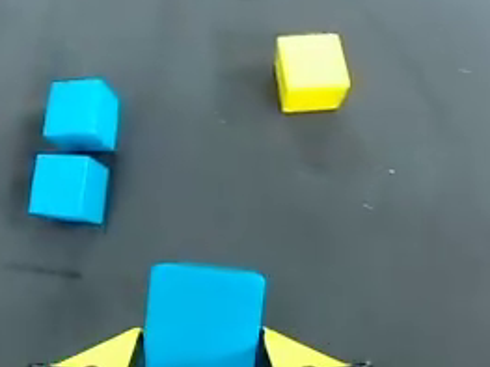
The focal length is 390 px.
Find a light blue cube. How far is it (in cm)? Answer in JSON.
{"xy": [66, 181], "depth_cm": 18.2}
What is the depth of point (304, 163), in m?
0.20
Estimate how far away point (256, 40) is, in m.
0.22
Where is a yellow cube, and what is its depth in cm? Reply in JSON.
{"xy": [312, 60], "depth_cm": 17.6}
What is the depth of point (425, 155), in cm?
18.9
